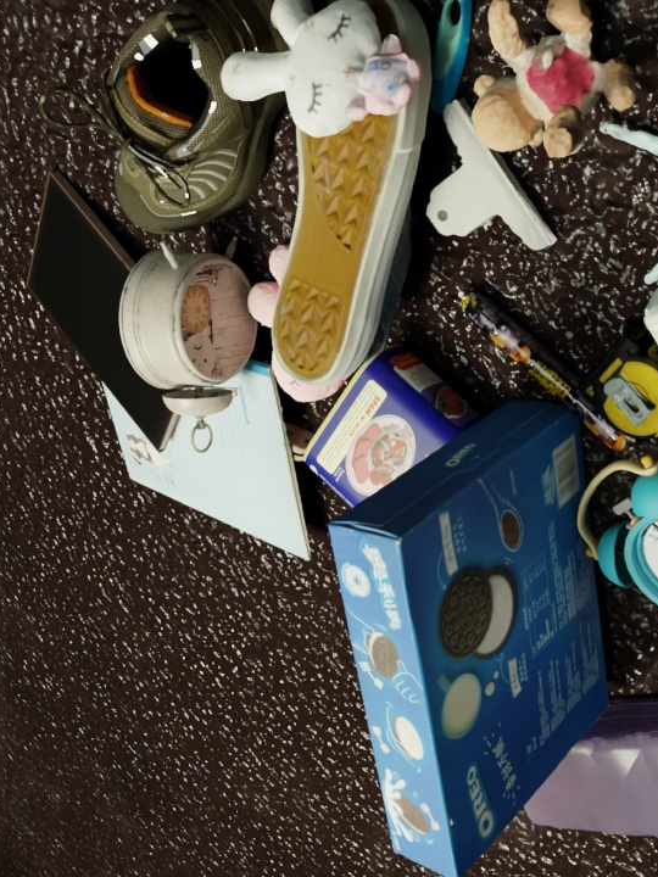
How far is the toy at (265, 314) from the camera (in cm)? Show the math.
Endpoints: (271, 254), (333, 395)
Actual span ≈ 11.0 cm
Span in pixels = √((333 − 271)² + (395 − 254)²) = 154 px
Focal length ≈ 1120 px
Depth = focal length × actual span / span in pixels = 1120 × 11.0 / 154 = 80.0 cm
